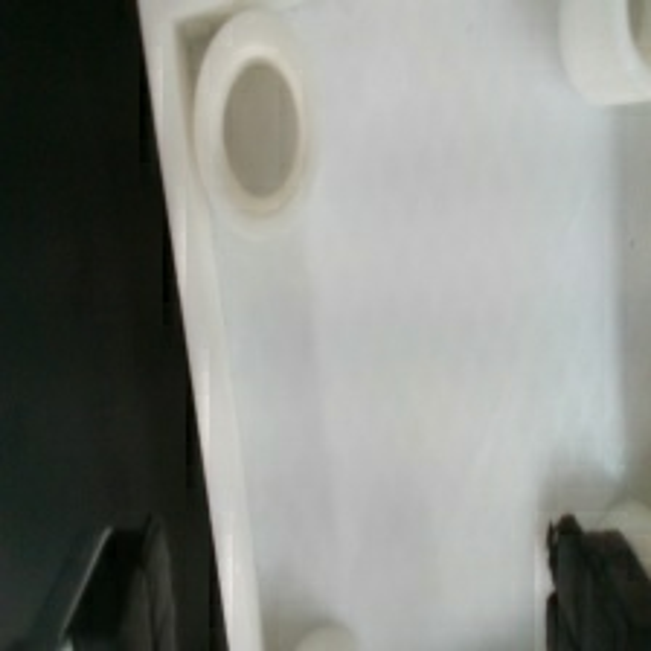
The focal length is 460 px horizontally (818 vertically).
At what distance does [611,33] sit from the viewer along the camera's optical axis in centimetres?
12.9

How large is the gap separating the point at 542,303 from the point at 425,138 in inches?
2.10

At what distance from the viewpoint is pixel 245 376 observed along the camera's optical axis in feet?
0.498

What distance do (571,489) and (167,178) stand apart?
0.153 metres

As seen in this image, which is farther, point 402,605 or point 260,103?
point 402,605

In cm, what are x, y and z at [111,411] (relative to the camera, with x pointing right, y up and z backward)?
(-7.0, -1.7, -14.9)

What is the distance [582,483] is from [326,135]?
0.386ft

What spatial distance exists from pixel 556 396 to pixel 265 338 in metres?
0.104

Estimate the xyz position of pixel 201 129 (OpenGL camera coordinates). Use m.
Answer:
(-0.039, 0.033, -0.141)

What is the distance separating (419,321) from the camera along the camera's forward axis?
0.156 metres

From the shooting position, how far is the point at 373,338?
155 mm

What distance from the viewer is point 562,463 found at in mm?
168

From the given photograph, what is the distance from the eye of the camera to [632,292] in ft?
0.538

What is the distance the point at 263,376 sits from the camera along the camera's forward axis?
152 mm

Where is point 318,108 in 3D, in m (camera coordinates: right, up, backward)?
(-0.004, 0.038, -0.145)

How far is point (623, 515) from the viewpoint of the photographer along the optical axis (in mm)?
166

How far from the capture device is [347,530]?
0.528ft

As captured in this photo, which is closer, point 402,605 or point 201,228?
point 201,228

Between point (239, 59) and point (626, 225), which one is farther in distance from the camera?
point (626, 225)

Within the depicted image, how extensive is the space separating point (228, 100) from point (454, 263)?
0.262ft

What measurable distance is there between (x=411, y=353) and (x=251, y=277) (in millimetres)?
56
